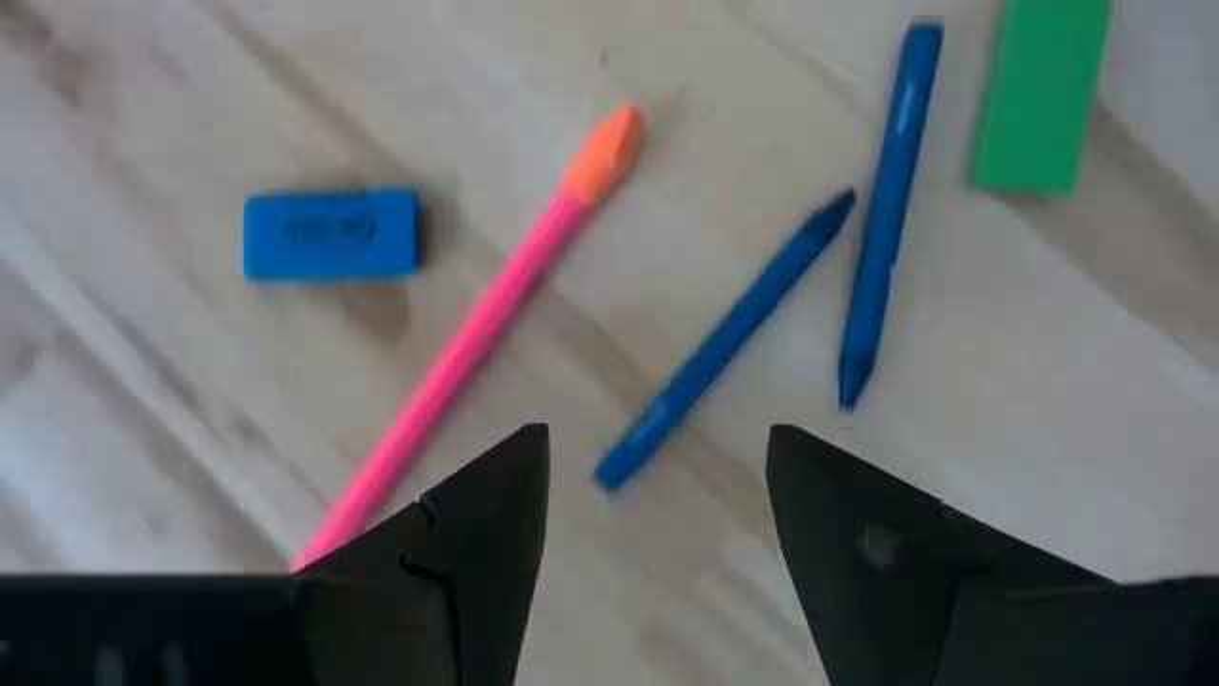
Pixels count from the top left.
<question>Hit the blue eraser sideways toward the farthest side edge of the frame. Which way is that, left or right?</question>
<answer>right</answer>
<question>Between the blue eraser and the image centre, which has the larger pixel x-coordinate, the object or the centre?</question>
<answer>the centre</answer>
